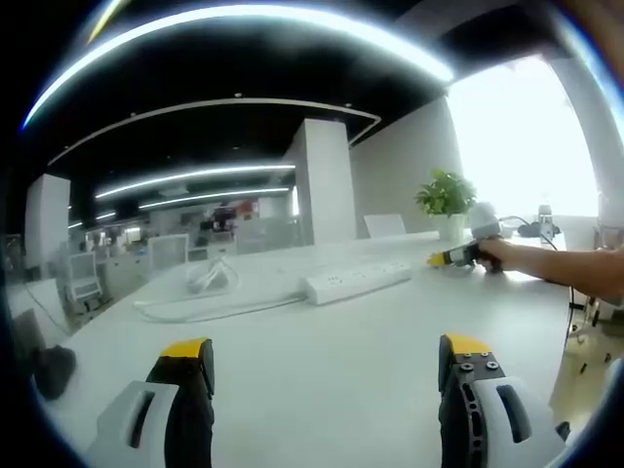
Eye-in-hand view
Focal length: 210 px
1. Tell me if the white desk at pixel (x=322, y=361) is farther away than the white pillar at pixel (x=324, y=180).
Nope.
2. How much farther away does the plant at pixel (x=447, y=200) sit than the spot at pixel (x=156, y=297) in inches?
Approximately 19.4 in.
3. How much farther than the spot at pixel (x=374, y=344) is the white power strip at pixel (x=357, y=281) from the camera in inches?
5.3 in more distance.
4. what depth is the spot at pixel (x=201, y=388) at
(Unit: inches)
I'd say 2.4 in.
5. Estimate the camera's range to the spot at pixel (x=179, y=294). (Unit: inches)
13.4 in, roughly.
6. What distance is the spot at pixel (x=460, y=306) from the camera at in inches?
Looks like 8.7 in.
